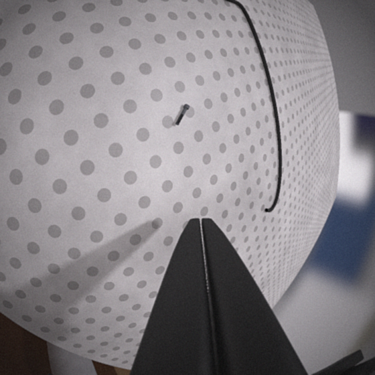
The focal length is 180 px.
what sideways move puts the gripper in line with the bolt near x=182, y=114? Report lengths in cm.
left: 1.2 cm
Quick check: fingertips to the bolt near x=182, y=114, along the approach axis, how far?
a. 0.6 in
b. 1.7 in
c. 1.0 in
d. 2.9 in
b
